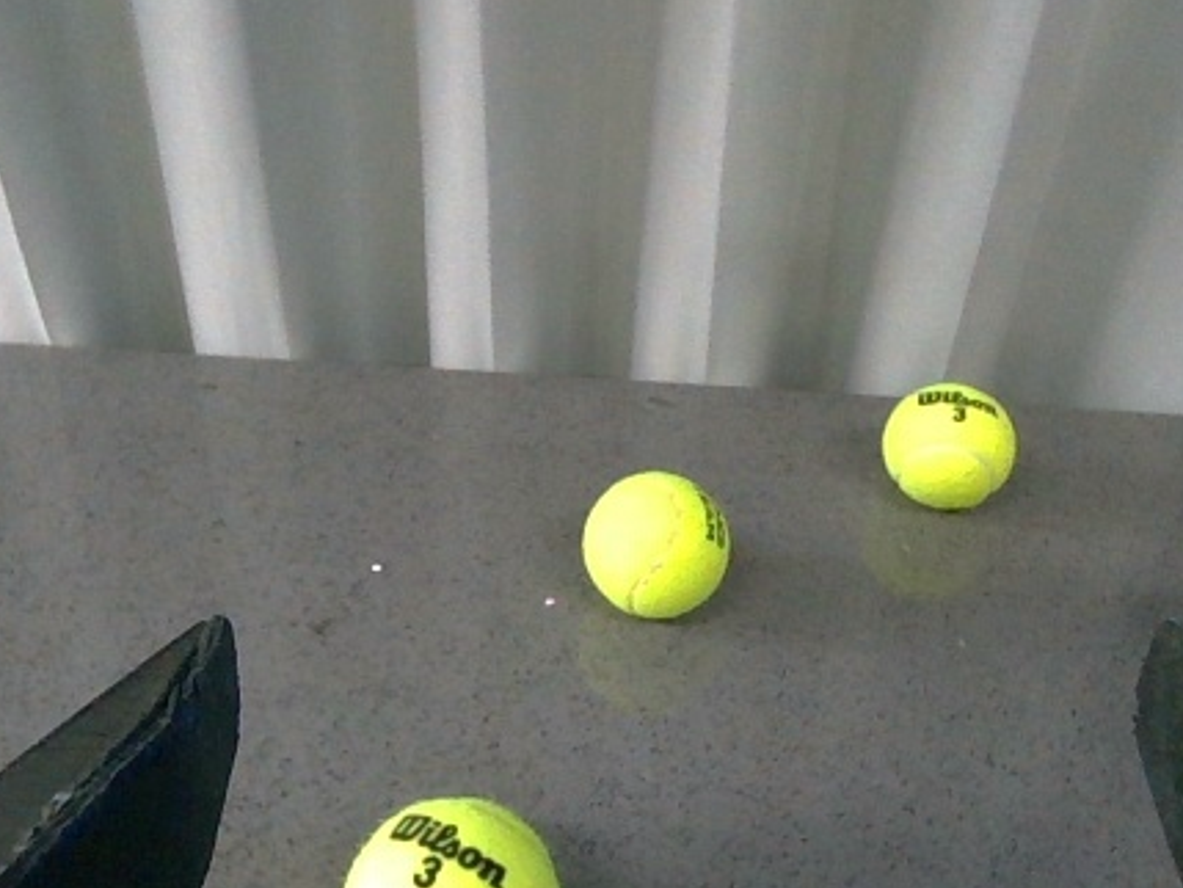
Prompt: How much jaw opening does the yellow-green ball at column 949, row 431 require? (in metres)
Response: Somewhere near 0.068 m.

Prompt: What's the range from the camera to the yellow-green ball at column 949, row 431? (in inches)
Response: Its depth is about 22.6 in.

